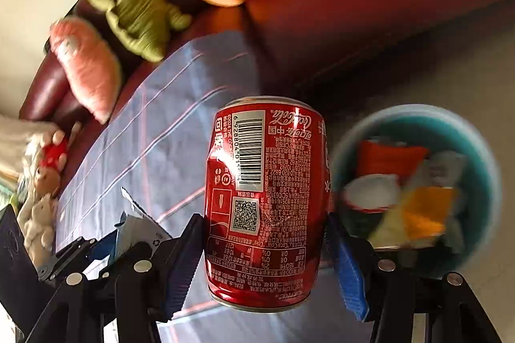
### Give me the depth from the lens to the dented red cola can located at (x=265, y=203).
approx. 0.096 meters

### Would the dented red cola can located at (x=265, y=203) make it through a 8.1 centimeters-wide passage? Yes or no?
yes

